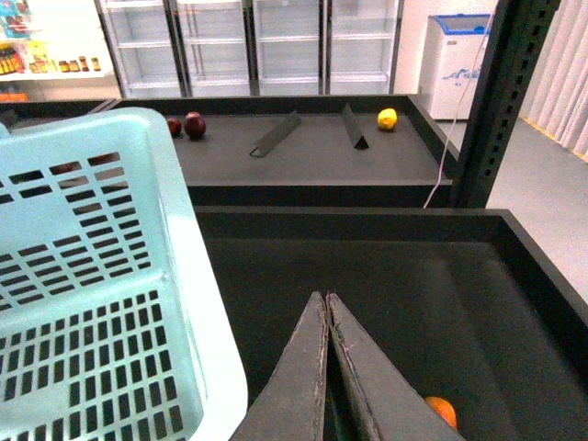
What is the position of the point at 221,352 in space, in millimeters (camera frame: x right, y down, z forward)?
(-31, 54, 155)

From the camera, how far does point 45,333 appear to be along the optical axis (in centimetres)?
35.5

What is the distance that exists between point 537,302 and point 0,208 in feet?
2.373

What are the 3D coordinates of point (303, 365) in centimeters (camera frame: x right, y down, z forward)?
(0.2, 2.7, 7.1)

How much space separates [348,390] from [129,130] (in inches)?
10.53

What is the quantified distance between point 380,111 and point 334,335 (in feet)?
4.685

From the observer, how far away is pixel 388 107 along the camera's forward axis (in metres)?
1.381

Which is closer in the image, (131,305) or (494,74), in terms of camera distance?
(131,305)

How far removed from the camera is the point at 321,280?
670mm

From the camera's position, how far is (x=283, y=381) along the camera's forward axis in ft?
0.219

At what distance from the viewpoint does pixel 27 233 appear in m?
0.299

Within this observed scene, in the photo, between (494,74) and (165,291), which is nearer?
(165,291)

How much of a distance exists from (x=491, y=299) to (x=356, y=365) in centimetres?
65.4

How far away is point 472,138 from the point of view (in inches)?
26.57

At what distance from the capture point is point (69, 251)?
33.9 cm

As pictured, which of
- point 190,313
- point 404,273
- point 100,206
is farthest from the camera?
point 404,273

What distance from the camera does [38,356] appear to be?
0.340m

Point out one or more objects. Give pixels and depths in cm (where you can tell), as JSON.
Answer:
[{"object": "yellow fruit", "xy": [387, 118], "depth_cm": 122.6}, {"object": "black post", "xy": [501, 92], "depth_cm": 59.5}, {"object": "basket", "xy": [92, 277], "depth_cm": 35.9}, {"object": "black bin", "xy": [514, 277], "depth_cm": 66.4}, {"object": "orange fruit", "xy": [440, 411]}]
